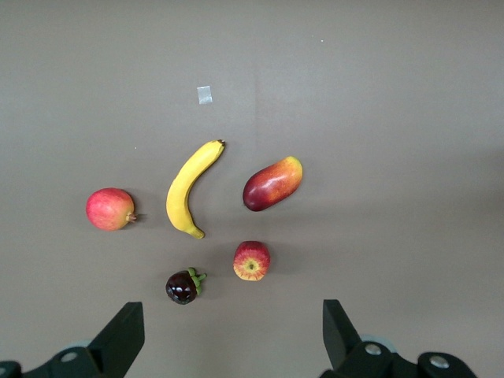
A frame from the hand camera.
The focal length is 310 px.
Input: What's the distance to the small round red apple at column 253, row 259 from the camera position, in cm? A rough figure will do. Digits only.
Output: 53
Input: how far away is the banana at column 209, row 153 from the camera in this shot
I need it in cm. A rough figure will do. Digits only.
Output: 53
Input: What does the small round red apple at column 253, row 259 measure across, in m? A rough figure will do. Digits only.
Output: 0.06
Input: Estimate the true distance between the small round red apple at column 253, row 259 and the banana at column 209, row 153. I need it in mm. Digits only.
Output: 201
